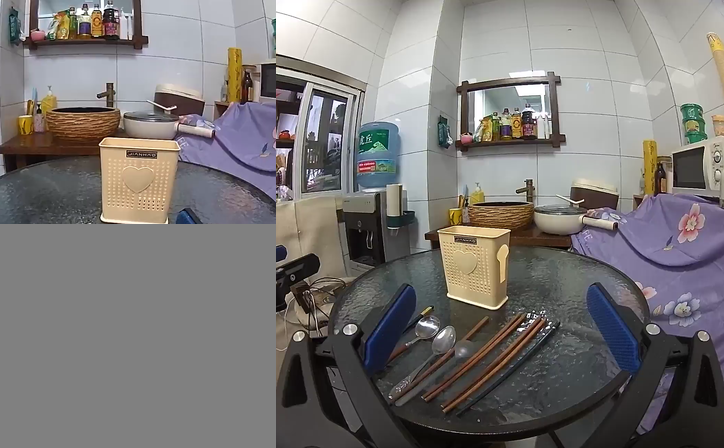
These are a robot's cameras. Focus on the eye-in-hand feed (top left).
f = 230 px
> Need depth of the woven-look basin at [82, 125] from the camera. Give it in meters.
1.031
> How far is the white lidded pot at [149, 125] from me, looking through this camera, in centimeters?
107.0
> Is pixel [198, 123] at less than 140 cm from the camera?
yes
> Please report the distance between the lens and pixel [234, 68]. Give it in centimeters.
142.3
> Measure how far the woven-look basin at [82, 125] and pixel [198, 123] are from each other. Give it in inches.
21.8
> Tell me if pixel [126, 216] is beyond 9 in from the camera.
yes
